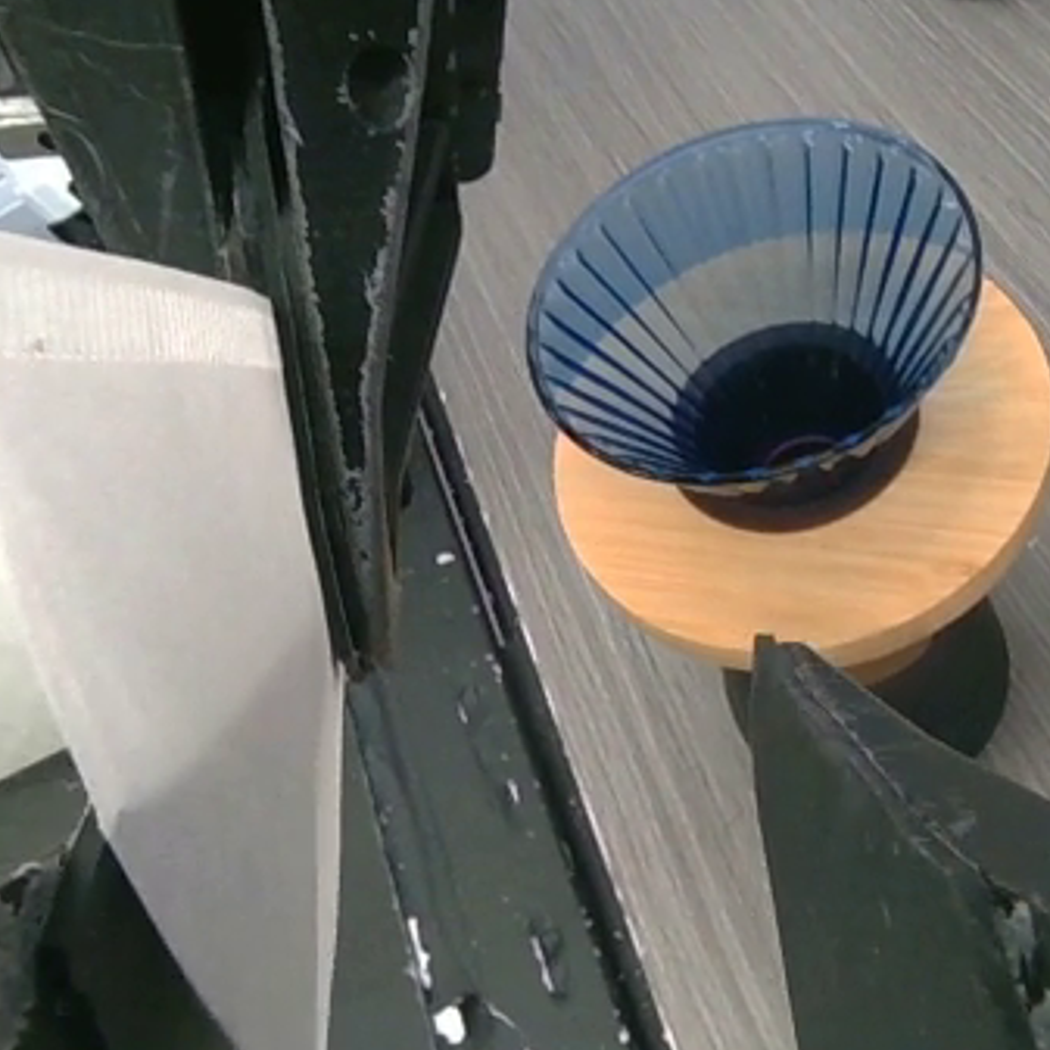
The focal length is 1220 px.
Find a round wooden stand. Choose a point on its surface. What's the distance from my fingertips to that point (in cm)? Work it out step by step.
Where the fingertips would meet: at (527, 664), depth ≈ 14.9 cm
Round wooden stand: at (873, 581), depth ≈ 26.3 cm
Forward = object depth − fingertip depth = 26.3 − 14.9 = 11.4 cm
Right of the fingertips ≈ 7.2 cm
Down from the fingertips ≈ -0.4 cm
Straight-line distance = √(forward² + right² + down²) = √(11.4² + 7.2² + (-0.4)²) = 13.5 cm
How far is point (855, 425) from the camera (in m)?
0.300
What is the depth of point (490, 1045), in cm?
38.3
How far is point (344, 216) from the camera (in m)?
0.141
